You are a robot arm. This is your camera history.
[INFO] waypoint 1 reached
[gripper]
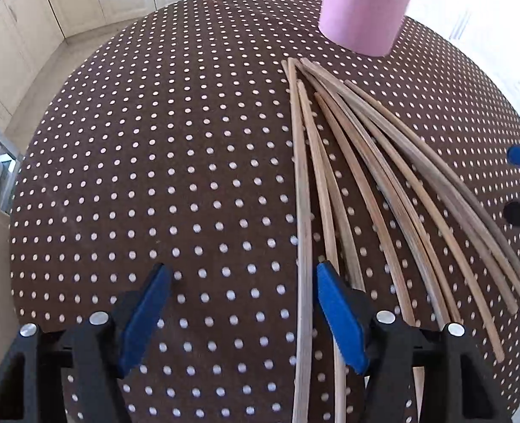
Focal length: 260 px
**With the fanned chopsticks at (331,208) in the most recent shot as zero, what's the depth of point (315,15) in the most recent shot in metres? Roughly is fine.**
0.09 metres

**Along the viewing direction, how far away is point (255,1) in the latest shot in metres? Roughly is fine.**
0.24 metres

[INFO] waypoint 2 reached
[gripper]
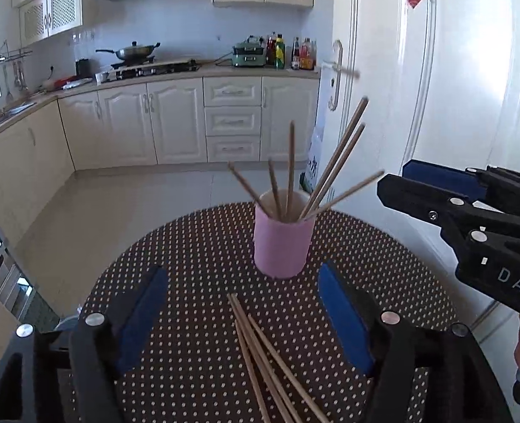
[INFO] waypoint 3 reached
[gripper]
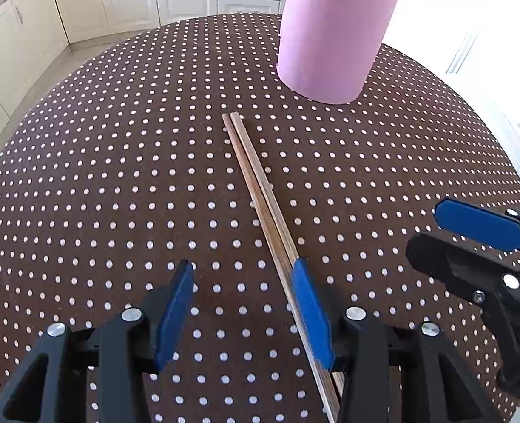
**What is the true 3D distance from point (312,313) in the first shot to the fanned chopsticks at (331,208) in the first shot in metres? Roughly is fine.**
0.06 metres

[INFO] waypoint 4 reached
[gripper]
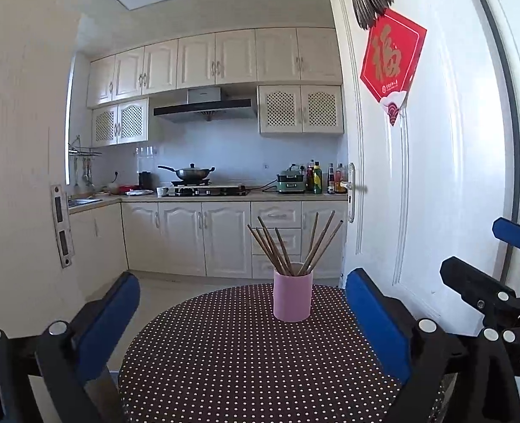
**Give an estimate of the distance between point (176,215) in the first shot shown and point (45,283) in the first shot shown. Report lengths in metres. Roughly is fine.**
0.09 metres

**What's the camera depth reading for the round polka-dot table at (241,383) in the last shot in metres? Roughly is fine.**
0.33 metres

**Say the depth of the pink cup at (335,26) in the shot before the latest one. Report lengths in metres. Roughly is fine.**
0.14 metres

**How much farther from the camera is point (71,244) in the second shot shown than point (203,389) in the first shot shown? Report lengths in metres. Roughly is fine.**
1.13 metres

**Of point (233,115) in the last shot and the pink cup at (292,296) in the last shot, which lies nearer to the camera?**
The pink cup at (292,296) in the last shot

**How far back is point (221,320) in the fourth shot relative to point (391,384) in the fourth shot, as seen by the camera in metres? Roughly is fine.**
0.22 metres

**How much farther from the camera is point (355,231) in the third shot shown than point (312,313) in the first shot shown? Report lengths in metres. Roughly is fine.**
0.03 metres

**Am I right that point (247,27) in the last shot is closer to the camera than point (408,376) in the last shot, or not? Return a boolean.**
False

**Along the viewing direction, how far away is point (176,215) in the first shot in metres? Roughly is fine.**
0.13 metres

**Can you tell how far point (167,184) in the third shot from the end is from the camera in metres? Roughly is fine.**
1.77 metres

